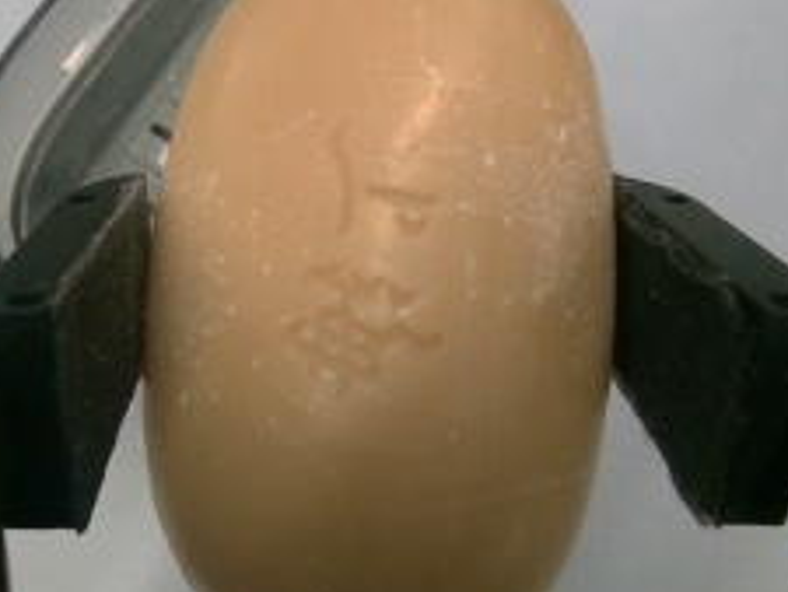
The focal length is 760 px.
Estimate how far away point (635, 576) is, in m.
0.179
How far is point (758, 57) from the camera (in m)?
0.201
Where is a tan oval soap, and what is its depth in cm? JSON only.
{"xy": [379, 278], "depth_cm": 7.6}
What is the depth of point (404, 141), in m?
0.079
